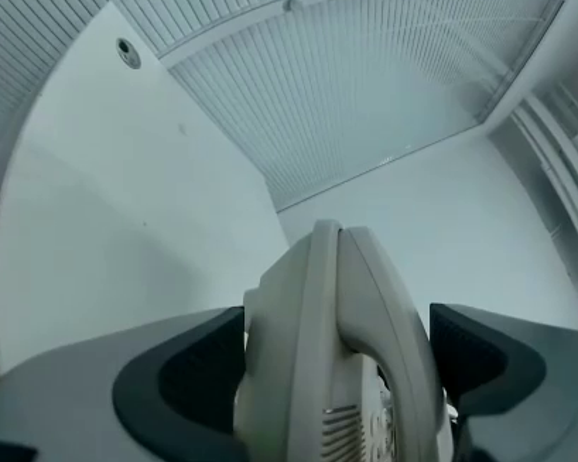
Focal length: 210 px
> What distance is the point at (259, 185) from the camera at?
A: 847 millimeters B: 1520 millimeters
A
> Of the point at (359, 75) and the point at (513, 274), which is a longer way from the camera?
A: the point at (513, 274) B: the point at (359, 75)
A
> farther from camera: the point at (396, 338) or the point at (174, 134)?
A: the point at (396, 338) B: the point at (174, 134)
B
